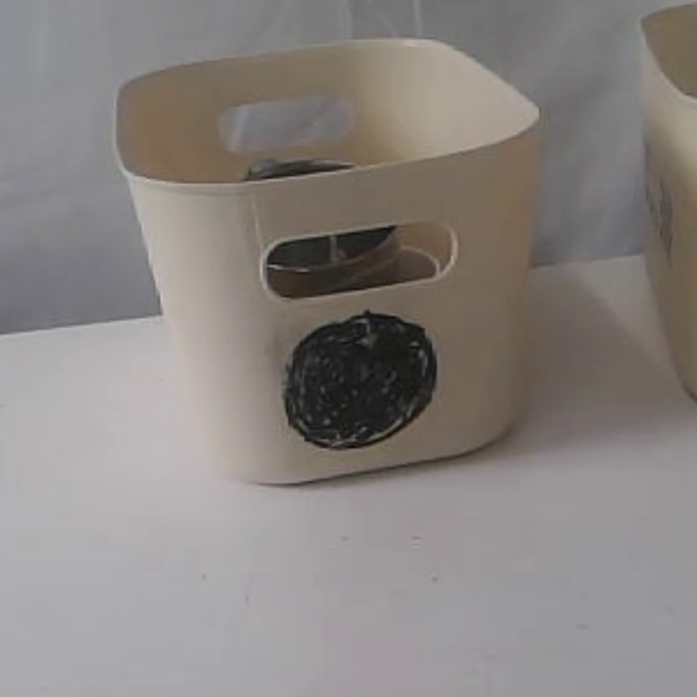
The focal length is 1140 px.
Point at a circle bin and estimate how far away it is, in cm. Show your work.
Location: (317, 379)
Edges: (158, 285), (531, 232)
Size in the image = √((531 - 158)² + (285 - 232)²) = 377 px
True size ≈ 15.8 cm
Distance = focal length · true size / size in the image = 1140 · 15.8 / 377 = 47.8 cm
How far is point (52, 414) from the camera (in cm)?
61.4
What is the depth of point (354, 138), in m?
0.67
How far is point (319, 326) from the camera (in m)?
0.47
